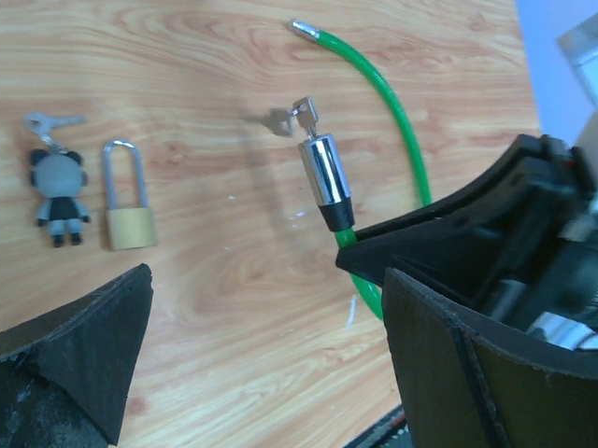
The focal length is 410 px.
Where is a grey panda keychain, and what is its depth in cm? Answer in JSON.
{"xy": [57, 172], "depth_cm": 23.3}
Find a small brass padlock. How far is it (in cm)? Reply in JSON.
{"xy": [132, 226], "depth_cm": 25.9}
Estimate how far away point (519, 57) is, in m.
0.674
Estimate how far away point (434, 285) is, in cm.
22.3
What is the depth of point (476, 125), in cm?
56.4
